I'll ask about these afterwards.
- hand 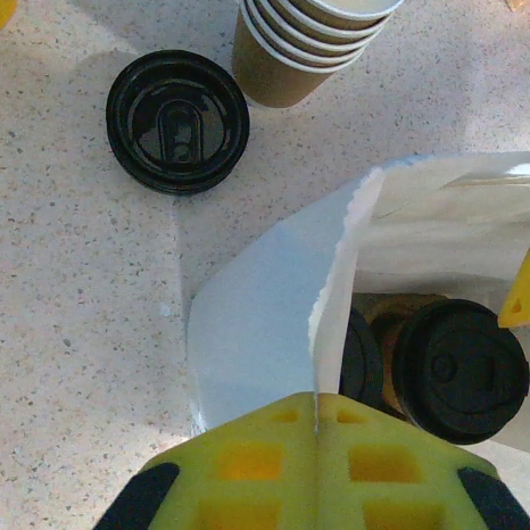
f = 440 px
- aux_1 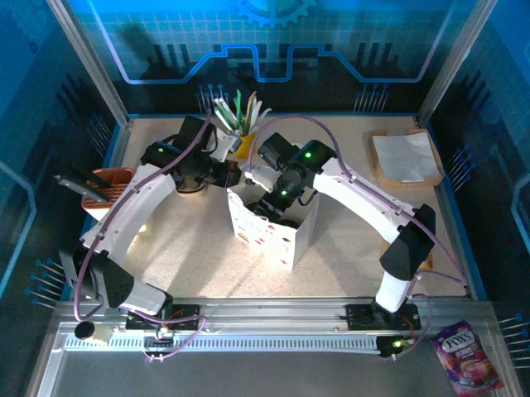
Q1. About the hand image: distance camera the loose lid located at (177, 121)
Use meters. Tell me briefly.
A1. The distance between the lens and the loose lid located at (177, 121) is 0.301m.

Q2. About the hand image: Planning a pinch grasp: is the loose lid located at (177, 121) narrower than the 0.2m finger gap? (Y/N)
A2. Y

